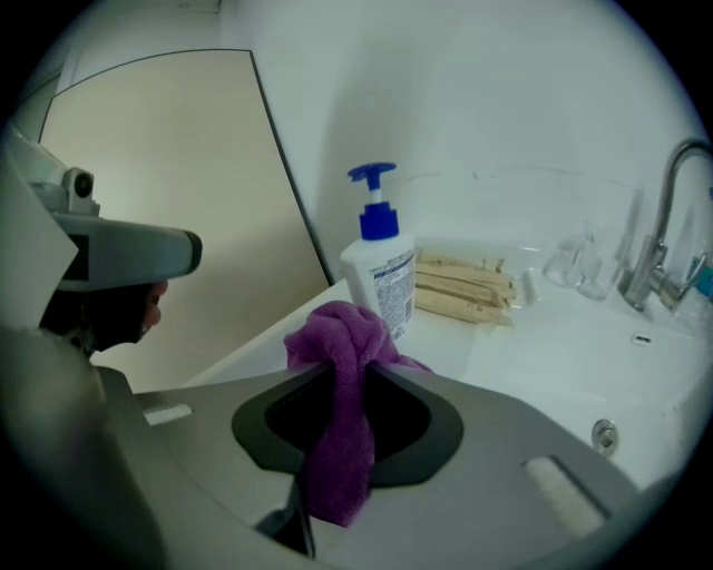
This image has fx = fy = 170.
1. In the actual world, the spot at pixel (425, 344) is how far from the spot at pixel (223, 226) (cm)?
57.8 centimetres or so.
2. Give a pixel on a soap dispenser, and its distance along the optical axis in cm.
(380, 279), 12.6 centimetres
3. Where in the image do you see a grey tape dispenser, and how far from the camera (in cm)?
The camera can't see the grey tape dispenser from here.
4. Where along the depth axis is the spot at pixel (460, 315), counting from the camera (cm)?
Roughly 18.6 centimetres from the viewpoint.
